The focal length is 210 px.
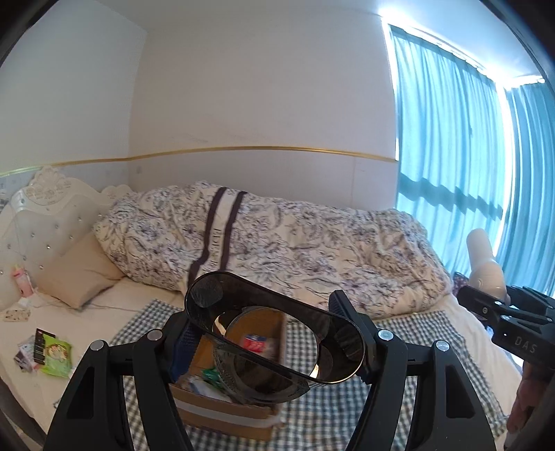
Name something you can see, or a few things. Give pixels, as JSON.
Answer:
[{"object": "dark tinted oval band", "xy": [278, 326]}]

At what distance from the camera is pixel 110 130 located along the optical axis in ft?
3.776

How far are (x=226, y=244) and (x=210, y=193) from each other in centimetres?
26.6

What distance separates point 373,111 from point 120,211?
159.4cm

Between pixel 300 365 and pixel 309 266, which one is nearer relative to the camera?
pixel 300 365

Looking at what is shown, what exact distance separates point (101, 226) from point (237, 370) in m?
1.034

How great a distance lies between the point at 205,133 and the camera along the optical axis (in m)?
1.314

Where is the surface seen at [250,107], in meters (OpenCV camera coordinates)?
(-0.120, -0.871, 1.233)

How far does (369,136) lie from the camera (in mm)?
1187

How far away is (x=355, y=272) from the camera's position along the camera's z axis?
0.723 m

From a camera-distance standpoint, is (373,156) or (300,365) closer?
(300,365)

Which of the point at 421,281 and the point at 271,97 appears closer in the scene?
the point at 421,281

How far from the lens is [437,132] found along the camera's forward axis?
1.116 meters

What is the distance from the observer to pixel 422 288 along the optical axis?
0.593m

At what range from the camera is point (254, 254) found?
863 millimetres

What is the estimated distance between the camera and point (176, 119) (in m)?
1.302

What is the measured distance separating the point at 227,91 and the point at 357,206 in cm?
120.0

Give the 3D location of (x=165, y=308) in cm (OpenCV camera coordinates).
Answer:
(-35.1, 23.7, 63.8)
